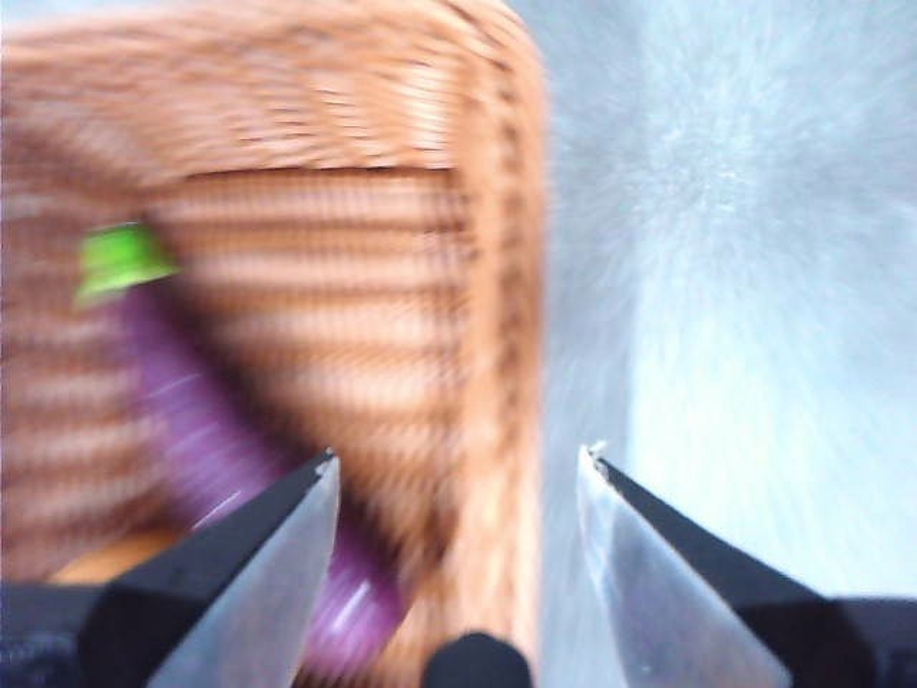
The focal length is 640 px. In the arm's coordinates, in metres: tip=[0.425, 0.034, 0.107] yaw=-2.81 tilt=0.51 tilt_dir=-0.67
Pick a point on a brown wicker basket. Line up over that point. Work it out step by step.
Brown wicker basket: pixel (333, 158)
Where the gripper would land: (502, 451)
Offset right in the image ≈ -0.067 m
Offset up in the image ≈ 0.091 m
Image right, in the arm's axes = (cos(yaw), sin(yaw)) = (cos(-2.81), sin(-2.81)) = (-0.946, -0.326)
Image up, in the arm's axes = (-sin(yaw), cos(yaw)) = (0.326, -0.946)
Move = offset right * image right + offset up * image up = -0.067 * (-0.946, -0.326) + 0.091 * (0.326, -0.946) = (0.093, -0.064) m
Target = tip + move = (0.425, 0.034) + (0.093, -0.064) = (0.518, -0.030) m
Length of the move = sqrt(0.093^2 + (-0.064)^2) = 0.113 m
Lined up to begin with (within 0.02 m)? 0.113 >= 0.02, so no
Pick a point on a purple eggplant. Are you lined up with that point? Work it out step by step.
Purple eggplant: pixel (218, 459)
Where the gripper would land: (502, 451)
Offset right in the image ≈ -0.089 m
Offset up in the image ≈ -0.007 m
Image right, in the arm's axes = (cos(yaw), sin(yaw)) = (cos(-2.81), sin(-2.81)) = (-0.946, -0.326)
Image up, in the arm's axes = (-sin(yaw), cos(yaw)) = (0.326, -0.946)
Move = offset right * image right + offset up * image up = -0.089 * (-0.946, -0.326) + (-0.007) * (0.326, -0.946) = (0.082, 0.036) m
Target = tip + move = (0.425, 0.034) + (0.082, 0.036) = (0.507, 0.070) m
Length of the move = sqrt(0.082^2 + 0.036^2) = 0.090 m
Lined up (within 0.02 m)? 0.090 >= 0.02, so no
